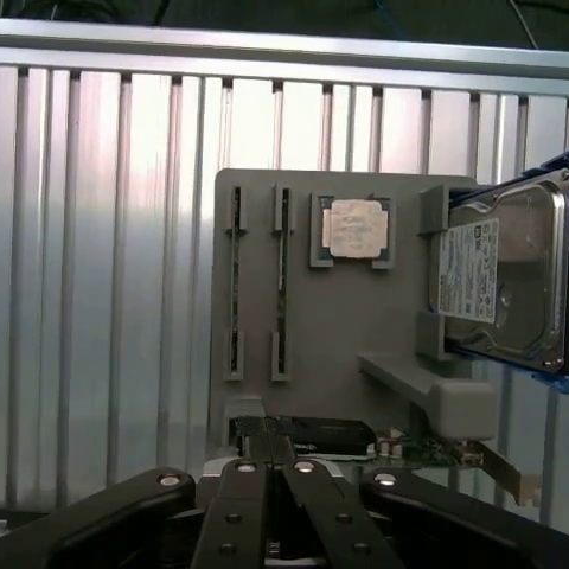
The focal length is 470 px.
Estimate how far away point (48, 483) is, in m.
0.368
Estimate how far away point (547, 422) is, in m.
0.381
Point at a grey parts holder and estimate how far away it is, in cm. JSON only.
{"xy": [305, 320], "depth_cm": 36.2}
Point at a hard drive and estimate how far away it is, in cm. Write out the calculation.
Pixel: (516, 289)
Opposite edges: (516, 180), (516, 365)
Apparent span = 365 - 180 = 185 px
Actual span ≈ 10.3 cm
Distance from the camera = focal length · actual span / apparent span = 470 · 10.3 / 185 = 26.2 cm
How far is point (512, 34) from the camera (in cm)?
123.8
